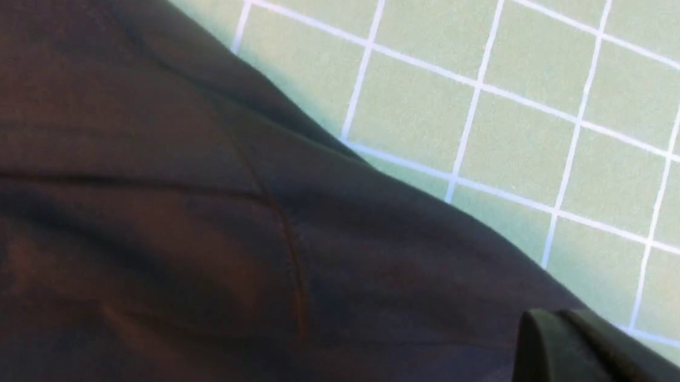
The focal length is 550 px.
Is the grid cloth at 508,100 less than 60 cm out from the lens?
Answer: yep
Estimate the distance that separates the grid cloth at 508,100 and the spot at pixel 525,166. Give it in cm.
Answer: From the grid cloth at 508,100 to the spot at pixel 525,166 it is 2.9 cm.
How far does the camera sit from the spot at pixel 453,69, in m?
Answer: The distance between the lens and the spot at pixel 453,69 is 0.227 m.
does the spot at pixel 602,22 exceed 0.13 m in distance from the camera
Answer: yep
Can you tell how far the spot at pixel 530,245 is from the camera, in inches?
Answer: From the lens, the spot at pixel 530,245 is about 9.2 in away.
